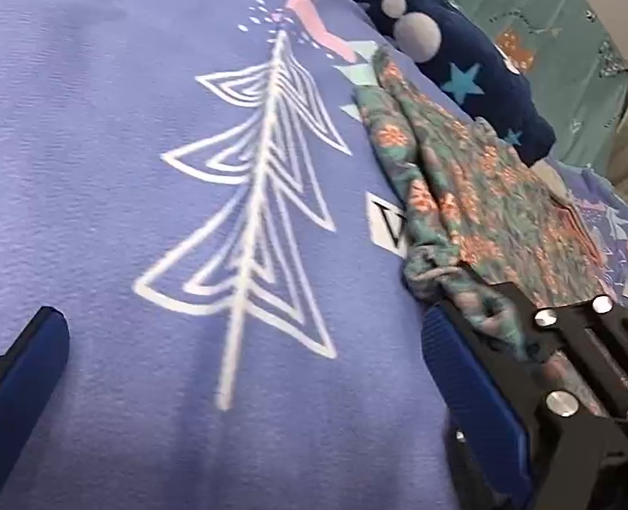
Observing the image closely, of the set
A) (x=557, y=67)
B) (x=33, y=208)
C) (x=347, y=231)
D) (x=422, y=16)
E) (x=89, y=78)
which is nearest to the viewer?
(x=33, y=208)

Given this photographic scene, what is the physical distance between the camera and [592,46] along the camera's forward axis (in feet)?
3.869

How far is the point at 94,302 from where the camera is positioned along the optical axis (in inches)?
4.83

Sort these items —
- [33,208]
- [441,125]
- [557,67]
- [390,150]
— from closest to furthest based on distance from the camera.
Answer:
[33,208]
[390,150]
[441,125]
[557,67]

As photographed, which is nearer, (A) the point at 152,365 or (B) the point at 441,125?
(A) the point at 152,365

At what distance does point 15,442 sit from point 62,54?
0.495 ft

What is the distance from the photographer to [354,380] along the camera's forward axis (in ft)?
0.551

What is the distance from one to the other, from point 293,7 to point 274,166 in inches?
6.97

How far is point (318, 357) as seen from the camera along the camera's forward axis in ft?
0.530

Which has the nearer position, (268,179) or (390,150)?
(268,179)

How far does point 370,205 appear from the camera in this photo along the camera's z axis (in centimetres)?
23.1

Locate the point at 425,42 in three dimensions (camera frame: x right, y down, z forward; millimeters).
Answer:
(138, -242, 489)

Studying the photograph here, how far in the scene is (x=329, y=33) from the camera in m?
0.325

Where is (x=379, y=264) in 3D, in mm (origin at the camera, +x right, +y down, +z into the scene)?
(30, 5, 209)

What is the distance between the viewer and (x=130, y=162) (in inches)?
6.18

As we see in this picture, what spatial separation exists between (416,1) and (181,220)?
0.457 metres

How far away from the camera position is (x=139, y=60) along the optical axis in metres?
0.187

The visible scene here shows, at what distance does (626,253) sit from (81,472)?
1.188 metres

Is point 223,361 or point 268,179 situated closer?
point 223,361

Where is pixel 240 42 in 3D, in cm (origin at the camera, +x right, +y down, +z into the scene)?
(-4.3, -12.8, 25.4)

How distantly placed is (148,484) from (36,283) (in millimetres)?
63

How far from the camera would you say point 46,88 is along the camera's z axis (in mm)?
141

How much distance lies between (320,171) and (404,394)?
0.110m
